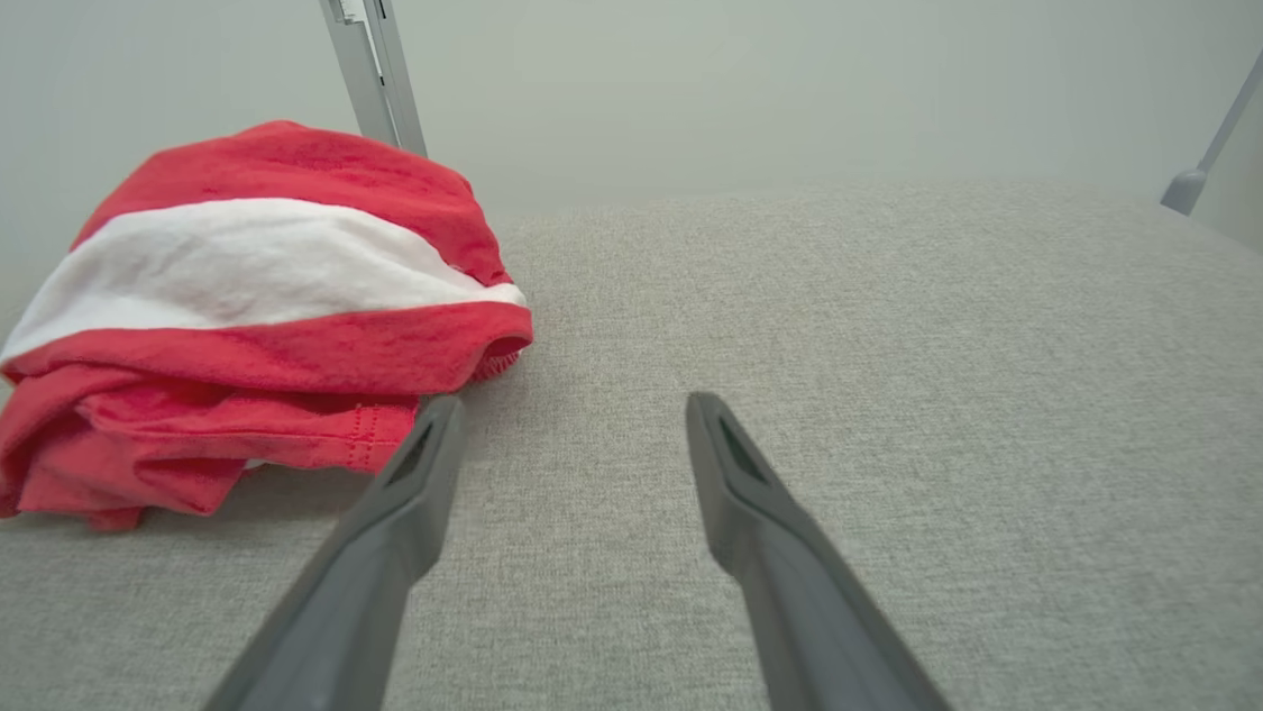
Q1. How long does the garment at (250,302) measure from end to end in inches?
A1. 7.0 inches

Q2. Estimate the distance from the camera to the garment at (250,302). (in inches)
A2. 6.5 inches

